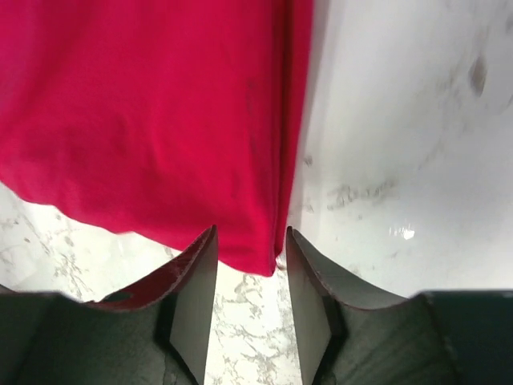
Horizontally, the red cloth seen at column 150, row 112 is offset from the gripper to the left.
